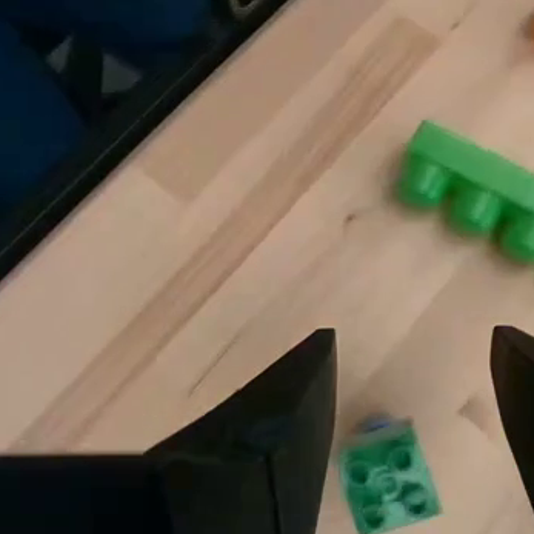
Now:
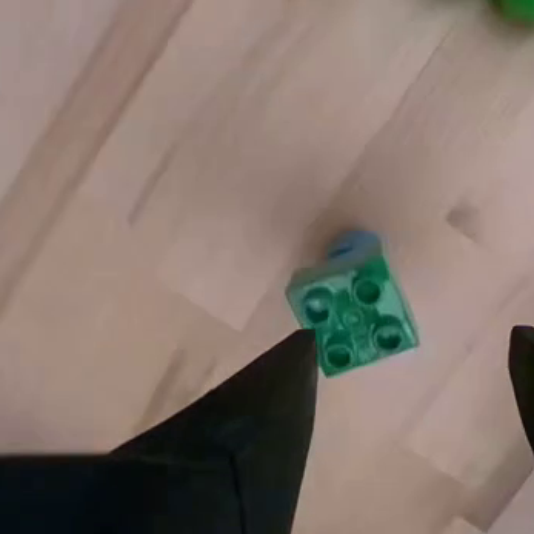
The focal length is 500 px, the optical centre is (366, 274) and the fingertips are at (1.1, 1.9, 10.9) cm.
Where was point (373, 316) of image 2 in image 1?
[404, 482]
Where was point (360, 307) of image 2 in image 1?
[393, 473]
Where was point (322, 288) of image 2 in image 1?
[363, 454]
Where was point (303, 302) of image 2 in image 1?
[347, 464]
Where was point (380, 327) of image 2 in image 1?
[410, 493]
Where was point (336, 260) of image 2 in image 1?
[373, 434]
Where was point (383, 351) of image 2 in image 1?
[411, 515]
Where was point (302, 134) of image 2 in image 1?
[345, 332]
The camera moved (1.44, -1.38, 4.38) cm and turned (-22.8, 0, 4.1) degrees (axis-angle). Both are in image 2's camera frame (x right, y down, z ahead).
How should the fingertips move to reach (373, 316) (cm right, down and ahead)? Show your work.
Same point in image 1: (404, 482)
Lens distortion: small
Without the rotation = (404, 482) rotated by (22.8, 0, -4.1) degrees = (408, 269)
Parallax in y = 269 − 316 = -47 px
Pixels from centre = 269 − 274 = -5 px
Depth = (focal length × move down − pixels from centre × move ahead) ÷ parallax = (500 × (-1.38) − (-5) × 4.38) ÷ (-47) = (-690 − (-21.9)) ÷ (-47) = -668.1 ÷ (-47) = 14.2 cm
Right of the camera = (x − centre x) × depth ÷ focal length = (373 − 366) × 14.2 ÷ 500 = 0.2 cm
Down from the camera = (y − centre y) × depth ÷ focal length = (316 − 274) × 14.2 ÷ 500 = 1.2 cm
Offset = (right, down, depth) − fingertips = (0.2, 1.2, 14.2) − (1.1, 1.9, 10.9) = (-0.9, -0.7, 3.3) cm
Between the fingers? no
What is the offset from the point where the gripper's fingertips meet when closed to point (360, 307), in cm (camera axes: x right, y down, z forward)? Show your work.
Same point in image 1: (393, 473)
Lens distortion: small
Without the rotation = (393, 473) rotated by (22.8, 0, -4.1) degrees = (397, 262)
Parallax in y = 262 − 307 = -45 px
Pixels from centre = 262 − 274 = -12 px
Depth = (focal length × move down − pixels from centre × move ahead) ÷ parallax = (500 × (-1.38) − (-12) × 4.38) ÷ (-45) = (-690 − (-52.56)) ÷ (-45) = -637.44 ÷ (-45) = 14.2 cm
Right of the camera = (x − centre x) × depth ÷ focal length = (360 − 366) × 14.2 ÷ 500 = -0.2 cm
Down from the camera = (y − centre y) × depth ÷ focal length = (307 − 274) × 14.2 ÷ 500 = 0.9 cm
Offset = (right, down, depth) − fingertips = (-0.2, 0.9, 14.2) − (1.1, 1.9, 10.9) = (-1.3, -1.0, 3.3) cm
Between the fingers? no
